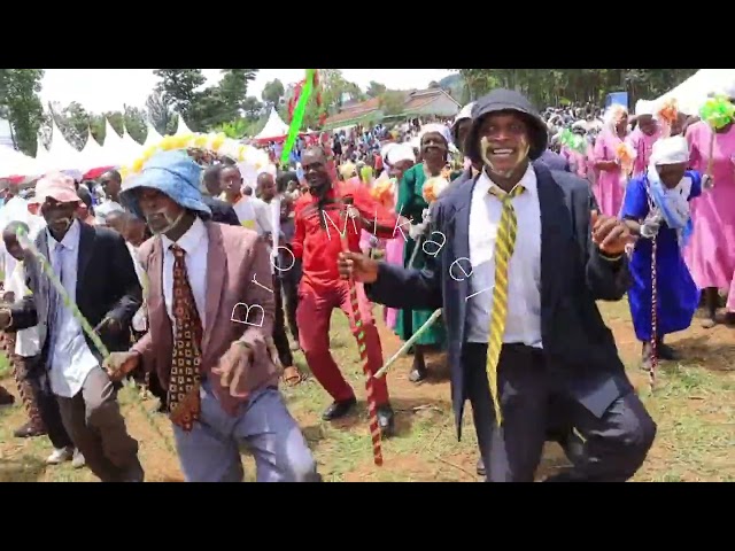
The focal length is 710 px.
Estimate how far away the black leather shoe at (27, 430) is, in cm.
559.0
